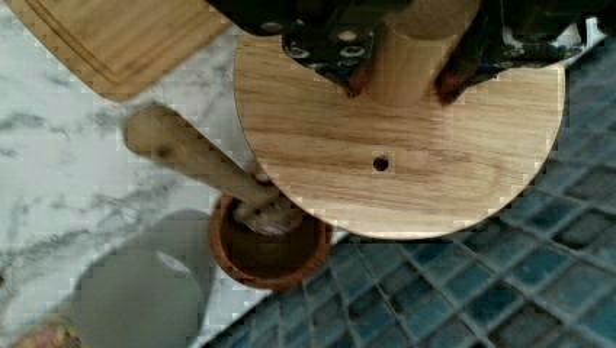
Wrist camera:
Distance of the surface at 594,48 from the lens? Reply in plain English.
Depth: 0.505 meters.
Quick sanity check: the surface at 45,105 more than 0.9 meters out from the camera?
No
Which sits closer to the camera, the surface at 26,131 or the surface at 435,258, in this frame? Reply in plain English.
It looks like the surface at 435,258 is nearer.
How far from the camera would you say the surface at 182,160 is? Reply in plain English.
It's 0.179 meters away.
